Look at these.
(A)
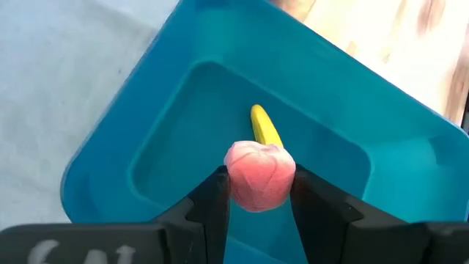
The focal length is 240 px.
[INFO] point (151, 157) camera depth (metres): 0.156
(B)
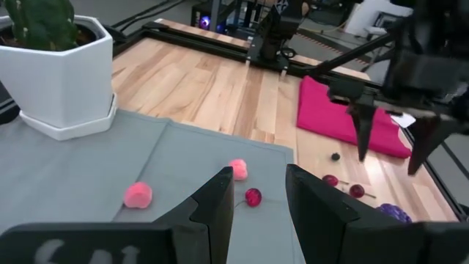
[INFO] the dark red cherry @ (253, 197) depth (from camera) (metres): 0.323
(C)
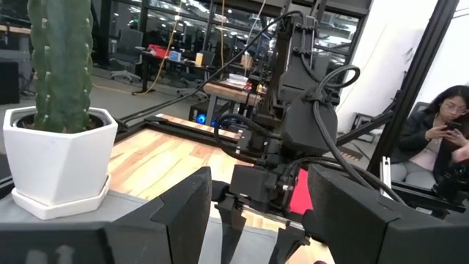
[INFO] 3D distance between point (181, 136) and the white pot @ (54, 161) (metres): 0.462
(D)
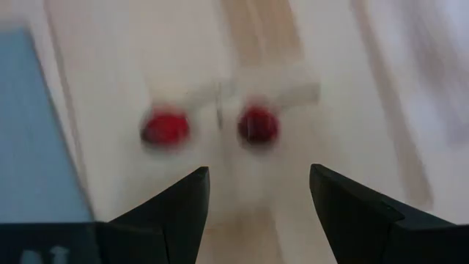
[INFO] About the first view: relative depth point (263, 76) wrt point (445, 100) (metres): -0.059
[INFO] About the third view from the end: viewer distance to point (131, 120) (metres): 0.409
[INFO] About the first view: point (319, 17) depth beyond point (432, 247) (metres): 0.174
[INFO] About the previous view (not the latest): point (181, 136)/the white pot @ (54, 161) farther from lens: point (181, 136)
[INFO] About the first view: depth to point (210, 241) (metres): 0.065
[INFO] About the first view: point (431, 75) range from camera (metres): 0.237
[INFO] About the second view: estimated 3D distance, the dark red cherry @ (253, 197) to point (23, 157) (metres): 0.309
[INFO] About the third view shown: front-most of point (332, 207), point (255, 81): point (332, 207)
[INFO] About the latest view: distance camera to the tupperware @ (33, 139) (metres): 0.119
